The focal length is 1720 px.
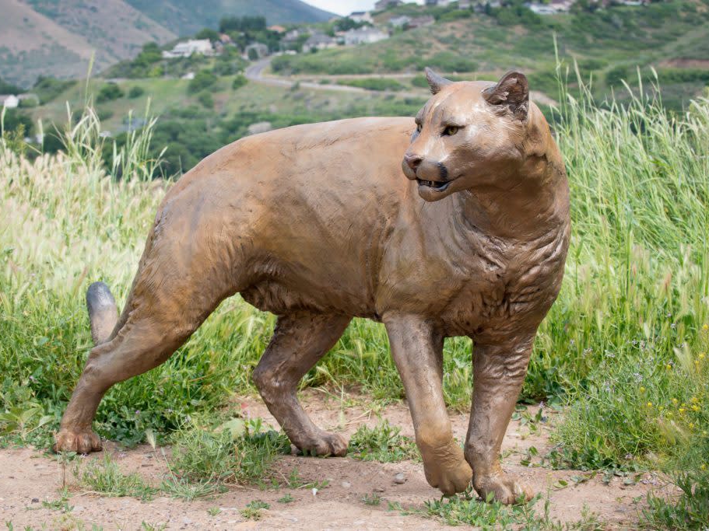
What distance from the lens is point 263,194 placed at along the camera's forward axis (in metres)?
7.50

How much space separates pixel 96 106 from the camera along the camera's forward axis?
835 inches

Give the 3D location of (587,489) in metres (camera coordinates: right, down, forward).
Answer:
(1.05, 1.01, 7.77)

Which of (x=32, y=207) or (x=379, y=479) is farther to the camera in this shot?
(x=32, y=207)

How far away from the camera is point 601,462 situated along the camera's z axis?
26.7 ft

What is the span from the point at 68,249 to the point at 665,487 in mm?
6162

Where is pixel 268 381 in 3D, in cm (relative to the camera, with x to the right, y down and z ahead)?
(-43, 59, 870)

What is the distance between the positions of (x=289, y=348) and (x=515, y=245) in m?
2.58

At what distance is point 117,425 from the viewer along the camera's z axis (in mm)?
9530

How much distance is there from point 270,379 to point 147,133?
9.48 meters

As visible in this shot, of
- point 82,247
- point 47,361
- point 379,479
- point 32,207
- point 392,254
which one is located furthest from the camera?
point 32,207

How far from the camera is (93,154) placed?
1568 centimetres

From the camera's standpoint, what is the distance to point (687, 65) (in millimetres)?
19409

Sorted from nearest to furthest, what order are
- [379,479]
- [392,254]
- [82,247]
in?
[392,254], [379,479], [82,247]

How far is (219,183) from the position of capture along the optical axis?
302 inches

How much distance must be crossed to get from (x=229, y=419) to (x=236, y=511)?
2771 mm

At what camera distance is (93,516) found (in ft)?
23.3

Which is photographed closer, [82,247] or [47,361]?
[47,361]

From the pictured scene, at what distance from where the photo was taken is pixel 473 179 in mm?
5836

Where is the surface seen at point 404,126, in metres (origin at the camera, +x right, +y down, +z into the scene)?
(0.21, -0.58, 7.20)

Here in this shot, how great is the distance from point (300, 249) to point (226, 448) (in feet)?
4.07

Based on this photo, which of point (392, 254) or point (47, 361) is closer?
point (392, 254)

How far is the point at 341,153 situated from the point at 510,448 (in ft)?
7.89
